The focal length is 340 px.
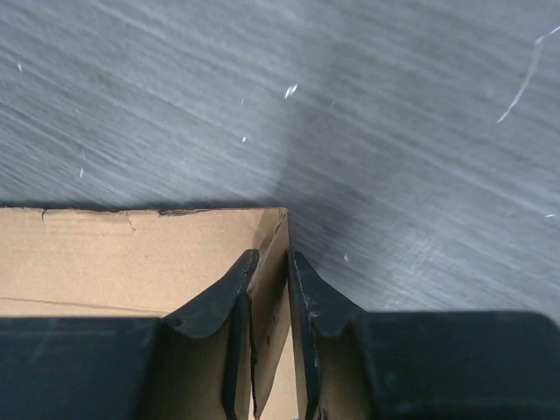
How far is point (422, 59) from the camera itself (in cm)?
12.6

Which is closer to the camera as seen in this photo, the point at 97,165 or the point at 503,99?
the point at 503,99

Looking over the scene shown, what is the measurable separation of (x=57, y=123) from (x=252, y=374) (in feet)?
0.488

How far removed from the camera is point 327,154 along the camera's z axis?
0.469 ft

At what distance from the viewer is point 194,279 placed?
173 millimetres

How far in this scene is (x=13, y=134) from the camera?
0.174 m

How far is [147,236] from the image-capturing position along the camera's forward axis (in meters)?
0.171

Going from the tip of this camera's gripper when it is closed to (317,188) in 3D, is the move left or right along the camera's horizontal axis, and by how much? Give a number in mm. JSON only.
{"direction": "right", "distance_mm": 20}

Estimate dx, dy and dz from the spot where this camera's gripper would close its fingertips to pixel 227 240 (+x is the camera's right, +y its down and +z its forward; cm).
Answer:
(-2.0, -0.5, 1.3)

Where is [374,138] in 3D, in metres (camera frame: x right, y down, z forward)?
(0.040, -0.030, 0.137)

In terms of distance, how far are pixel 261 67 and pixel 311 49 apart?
0.070ft

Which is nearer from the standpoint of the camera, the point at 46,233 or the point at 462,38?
the point at 462,38

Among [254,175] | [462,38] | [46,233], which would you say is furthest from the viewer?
[46,233]

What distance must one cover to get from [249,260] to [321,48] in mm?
86

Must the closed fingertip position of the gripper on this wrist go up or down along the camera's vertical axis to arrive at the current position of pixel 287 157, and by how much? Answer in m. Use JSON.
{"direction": "up", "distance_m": 0.042}

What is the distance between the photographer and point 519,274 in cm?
14.1

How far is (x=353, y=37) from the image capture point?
128 mm

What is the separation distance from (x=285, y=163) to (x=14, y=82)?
138mm

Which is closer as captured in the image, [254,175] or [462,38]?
[462,38]

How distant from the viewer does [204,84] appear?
146mm

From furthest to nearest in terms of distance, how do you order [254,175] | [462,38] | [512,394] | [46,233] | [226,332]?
[46,233]
[254,175]
[462,38]
[226,332]
[512,394]

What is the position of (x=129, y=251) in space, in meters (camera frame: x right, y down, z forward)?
(-0.075, 0.019, 0.176)

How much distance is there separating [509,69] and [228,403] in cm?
13.9

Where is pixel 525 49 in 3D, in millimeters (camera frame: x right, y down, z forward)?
(87, -57, 118)

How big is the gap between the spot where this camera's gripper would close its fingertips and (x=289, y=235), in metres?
0.013

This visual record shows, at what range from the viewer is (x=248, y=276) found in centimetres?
11.0

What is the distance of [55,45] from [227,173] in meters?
0.098
